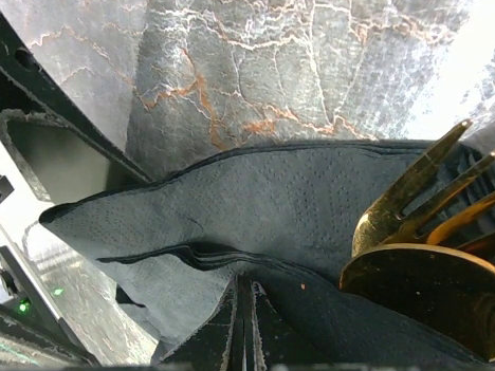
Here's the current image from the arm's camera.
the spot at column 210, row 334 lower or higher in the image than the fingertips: Lower.
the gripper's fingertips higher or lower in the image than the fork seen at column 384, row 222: Lower.
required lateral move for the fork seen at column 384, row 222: Right.
